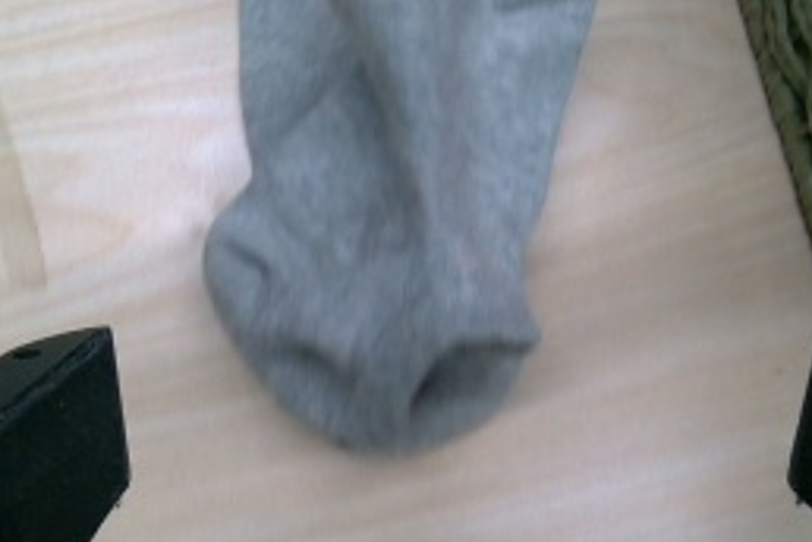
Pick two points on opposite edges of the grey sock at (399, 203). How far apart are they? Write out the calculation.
Actual size ~ 7.5 cm
Endpoints: (248, 184), (535, 221)
Size in the image = sqrt((535 - 248)**2 + (221 - 184)**2) = 289 px
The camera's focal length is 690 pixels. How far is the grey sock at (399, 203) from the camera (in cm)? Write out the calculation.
Distance = focal length * actual size / size in the image = 690 * 7.5 / 289 = 17.9 cm
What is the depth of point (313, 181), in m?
0.17
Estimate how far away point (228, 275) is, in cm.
17.1
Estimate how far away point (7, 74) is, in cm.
17.6
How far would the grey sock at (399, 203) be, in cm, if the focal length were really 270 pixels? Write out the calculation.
Distance = focal length * actual size / size in the image = 270 * 7.5 / 289 = 7.0 cm
